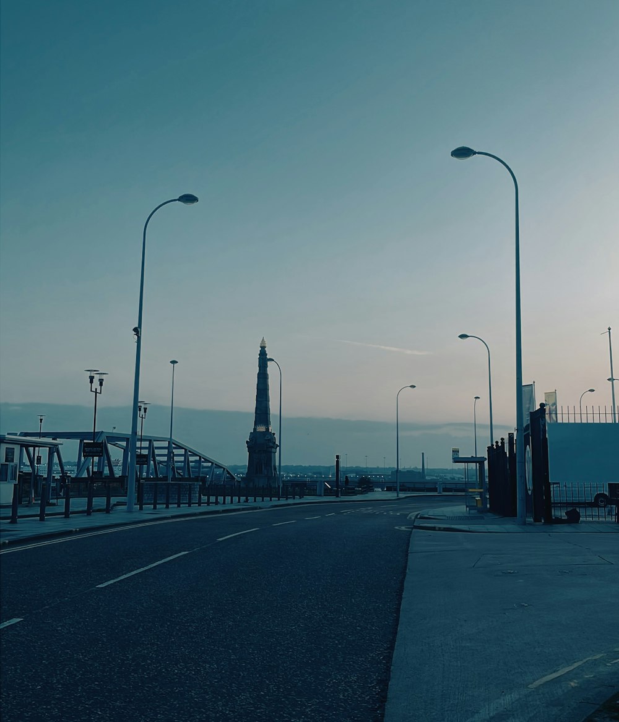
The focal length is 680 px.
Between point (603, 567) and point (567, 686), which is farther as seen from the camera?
point (603, 567)

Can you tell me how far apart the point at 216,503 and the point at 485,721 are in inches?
1339

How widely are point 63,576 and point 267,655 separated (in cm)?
546

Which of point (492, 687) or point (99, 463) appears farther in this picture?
point (99, 463)

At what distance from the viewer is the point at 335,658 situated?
6.18 metres

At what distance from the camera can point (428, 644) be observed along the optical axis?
6.61m

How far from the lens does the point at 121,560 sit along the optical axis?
12258 millimetres

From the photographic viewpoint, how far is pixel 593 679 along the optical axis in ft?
17.2

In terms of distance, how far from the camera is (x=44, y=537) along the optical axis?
16.6 m

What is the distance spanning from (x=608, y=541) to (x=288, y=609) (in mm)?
9992

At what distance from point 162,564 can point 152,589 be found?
2441 millimetres

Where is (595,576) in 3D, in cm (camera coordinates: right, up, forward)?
(426, -321, 1009)

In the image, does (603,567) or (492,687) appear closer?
(492,687)

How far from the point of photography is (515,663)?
5.81 meters

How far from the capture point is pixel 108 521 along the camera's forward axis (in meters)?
21.5

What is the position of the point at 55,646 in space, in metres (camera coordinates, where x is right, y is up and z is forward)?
(-2.43, -2.72, 6.46)

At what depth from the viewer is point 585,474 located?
100 ft

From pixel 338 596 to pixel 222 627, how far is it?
2259mm

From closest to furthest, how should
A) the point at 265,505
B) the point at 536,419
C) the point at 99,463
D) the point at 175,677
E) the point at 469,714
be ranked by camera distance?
the point at 469,714 < the point at 175,677 < the point at 536,419 < the point at 265,505 < the point at 99,463

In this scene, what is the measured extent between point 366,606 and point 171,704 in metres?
3.99

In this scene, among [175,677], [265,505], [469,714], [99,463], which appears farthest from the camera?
[99,463]

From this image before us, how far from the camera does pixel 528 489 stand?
24.0m

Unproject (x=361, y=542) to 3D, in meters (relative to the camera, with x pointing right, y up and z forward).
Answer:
(1.22, -4.30, 15.98)
